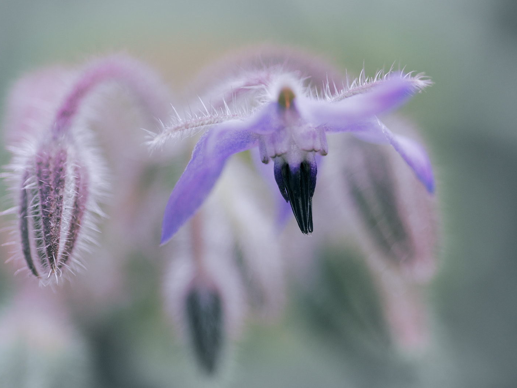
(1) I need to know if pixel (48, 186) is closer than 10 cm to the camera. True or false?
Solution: true
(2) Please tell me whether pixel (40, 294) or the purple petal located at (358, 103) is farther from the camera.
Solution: pixel (40, 294)
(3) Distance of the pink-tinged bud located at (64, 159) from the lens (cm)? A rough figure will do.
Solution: 7 cm
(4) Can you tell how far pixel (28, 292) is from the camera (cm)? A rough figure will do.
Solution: 10 cm
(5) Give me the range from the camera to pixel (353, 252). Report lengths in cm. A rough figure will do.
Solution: 11 cm
